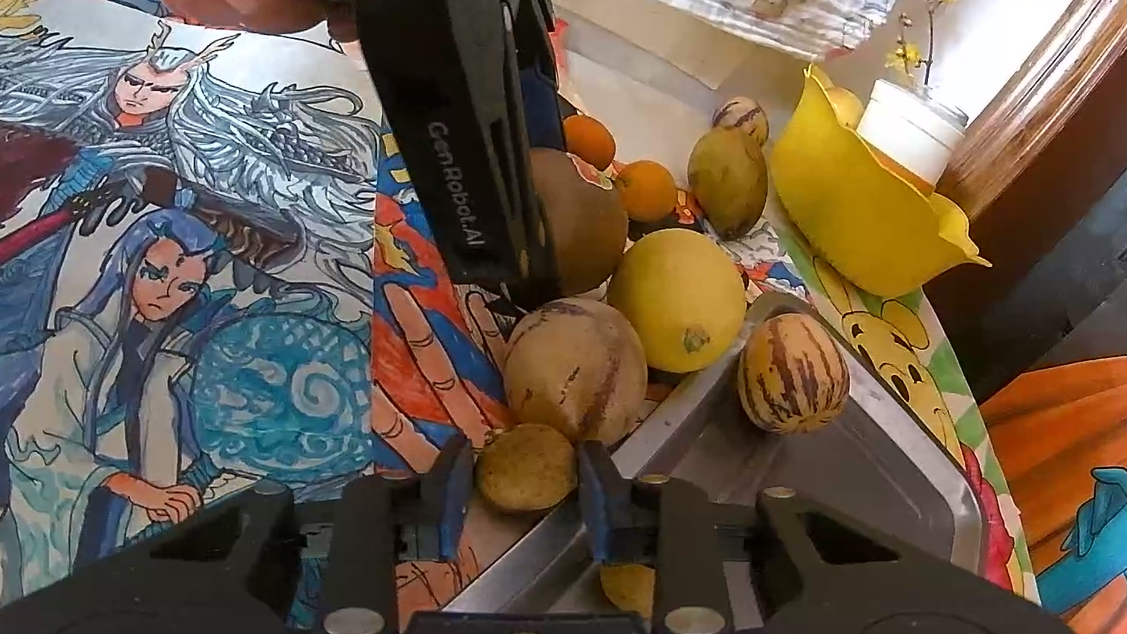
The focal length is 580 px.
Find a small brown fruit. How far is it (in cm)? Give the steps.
Pixel: (527, 467)
Edges: (526, 424), (526, 513)
Size in the image = 513 − 424 = 89 px
Physical size ≈ 2.5 cm
Depth = focal length × physical size / size in the image = 580 × 2.5 / 89 = 16.3 cm
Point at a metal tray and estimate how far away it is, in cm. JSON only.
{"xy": [869, 479], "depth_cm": 25.1}
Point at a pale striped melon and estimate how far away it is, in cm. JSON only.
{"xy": [575, 369], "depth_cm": 17.0}
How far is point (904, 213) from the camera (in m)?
0.325
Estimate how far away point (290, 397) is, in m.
0.155
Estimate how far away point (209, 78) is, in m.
0.211
